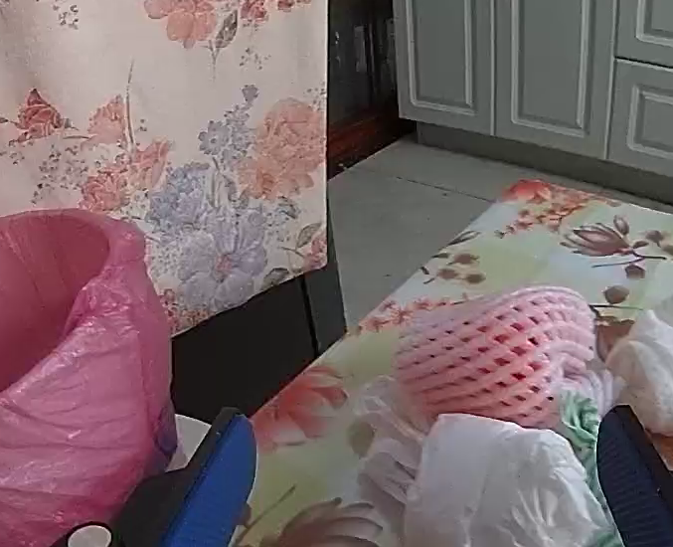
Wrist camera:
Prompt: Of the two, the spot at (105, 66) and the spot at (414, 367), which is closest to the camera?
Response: spot at (414, 367)

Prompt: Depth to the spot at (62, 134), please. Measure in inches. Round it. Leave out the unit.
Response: 19

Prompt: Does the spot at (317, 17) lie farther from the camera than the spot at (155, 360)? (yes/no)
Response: Yes

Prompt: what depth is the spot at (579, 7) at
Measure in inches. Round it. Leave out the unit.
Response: 58

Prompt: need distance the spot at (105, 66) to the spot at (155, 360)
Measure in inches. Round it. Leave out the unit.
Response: 12

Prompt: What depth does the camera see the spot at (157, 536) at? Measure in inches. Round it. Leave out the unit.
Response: 3

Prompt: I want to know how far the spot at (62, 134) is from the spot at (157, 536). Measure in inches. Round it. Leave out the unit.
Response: 19

